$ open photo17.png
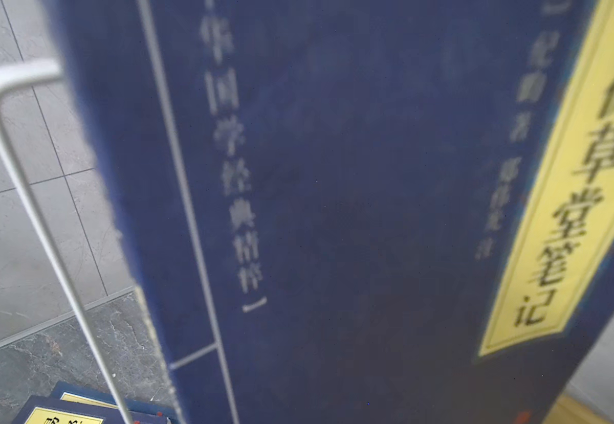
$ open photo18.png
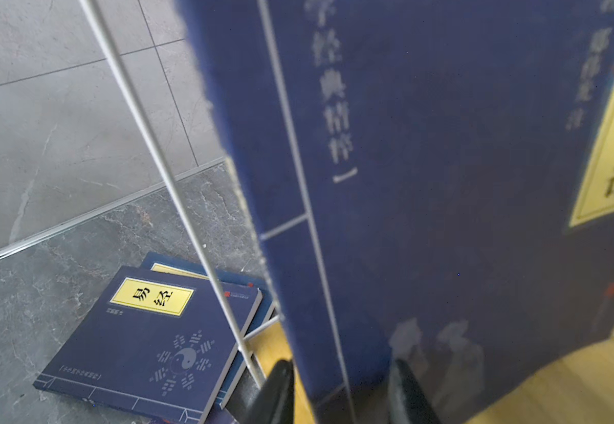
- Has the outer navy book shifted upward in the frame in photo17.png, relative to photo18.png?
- No.
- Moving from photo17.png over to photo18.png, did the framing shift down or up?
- Down.
